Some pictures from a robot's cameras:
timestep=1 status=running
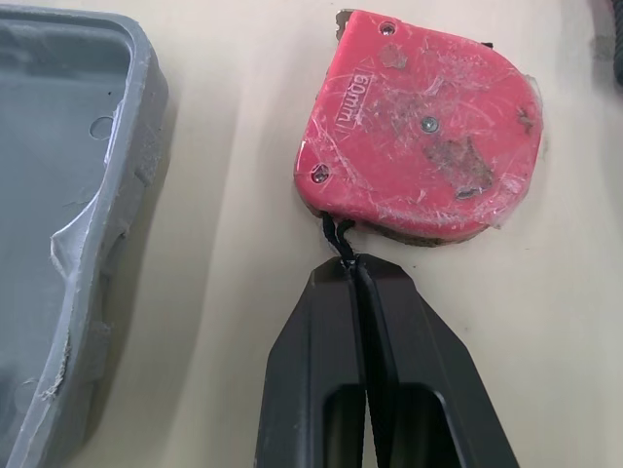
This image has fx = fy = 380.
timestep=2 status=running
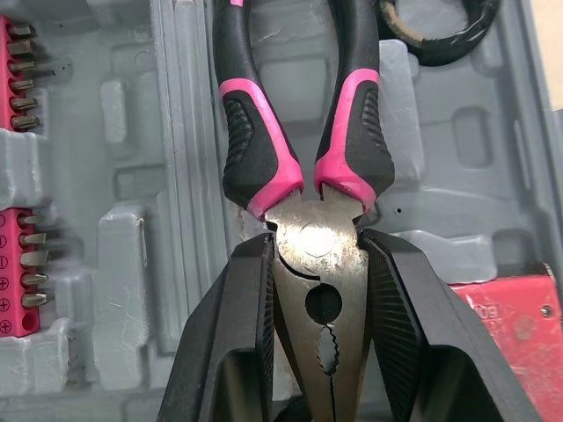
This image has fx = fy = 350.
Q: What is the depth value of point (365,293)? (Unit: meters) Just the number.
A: 0.086
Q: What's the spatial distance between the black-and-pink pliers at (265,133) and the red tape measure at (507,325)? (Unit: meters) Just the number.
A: 0.099
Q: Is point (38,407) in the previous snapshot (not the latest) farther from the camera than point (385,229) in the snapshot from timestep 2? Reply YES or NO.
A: NO
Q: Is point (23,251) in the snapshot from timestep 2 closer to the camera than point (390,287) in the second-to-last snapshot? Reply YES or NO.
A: NO
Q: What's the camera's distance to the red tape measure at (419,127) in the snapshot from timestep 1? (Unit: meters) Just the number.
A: 0.098
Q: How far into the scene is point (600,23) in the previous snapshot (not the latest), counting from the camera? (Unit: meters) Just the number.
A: 0.122
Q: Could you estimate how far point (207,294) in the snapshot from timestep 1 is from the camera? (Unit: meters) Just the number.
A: 0.103
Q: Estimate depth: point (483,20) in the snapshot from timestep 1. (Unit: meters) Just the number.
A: 0.126
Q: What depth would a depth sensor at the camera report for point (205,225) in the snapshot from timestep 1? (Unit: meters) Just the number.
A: 0.109
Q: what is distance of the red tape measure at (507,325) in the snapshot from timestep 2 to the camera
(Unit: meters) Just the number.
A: 0.113
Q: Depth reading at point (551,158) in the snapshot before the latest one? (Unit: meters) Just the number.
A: 0.111
